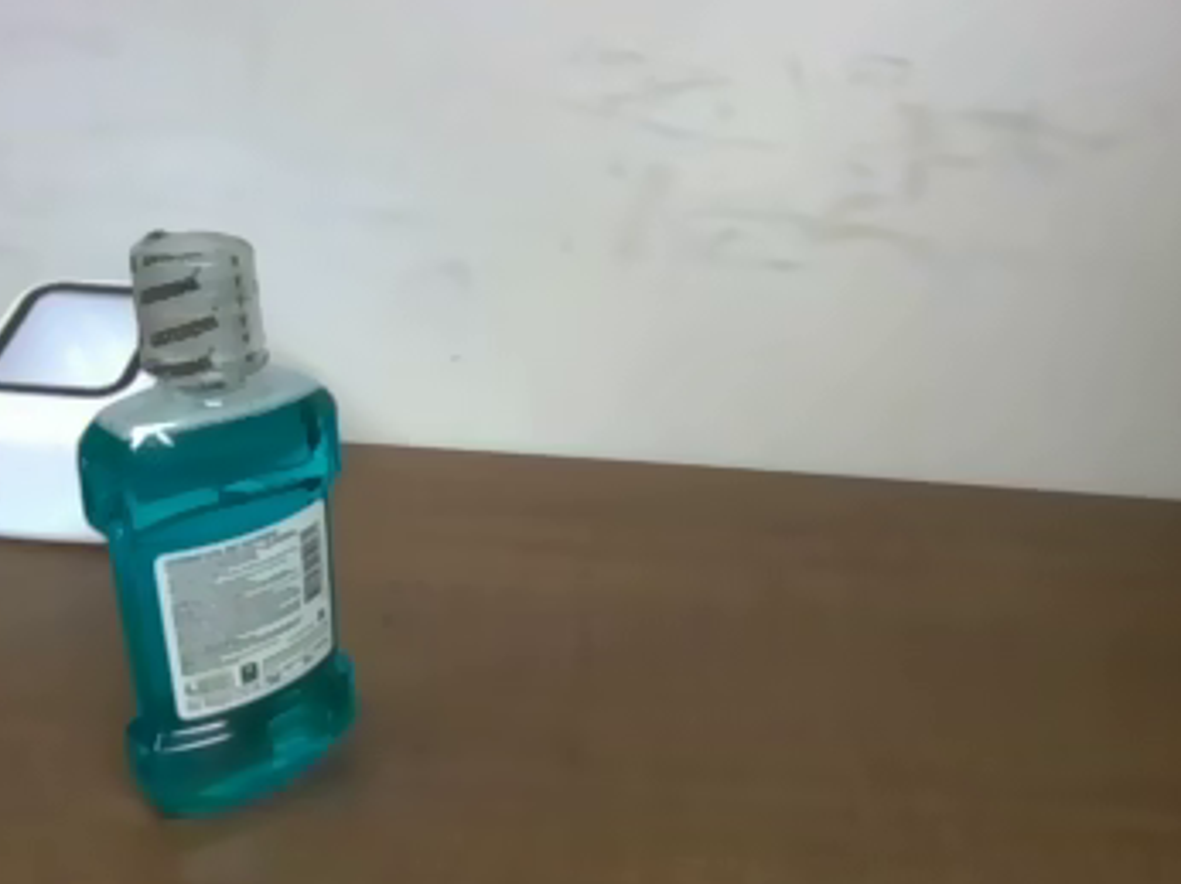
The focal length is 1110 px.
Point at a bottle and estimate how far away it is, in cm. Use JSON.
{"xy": [209, 455], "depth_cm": 30.5}
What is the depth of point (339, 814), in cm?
36.2
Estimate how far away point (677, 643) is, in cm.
46.6
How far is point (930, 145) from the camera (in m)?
0.557
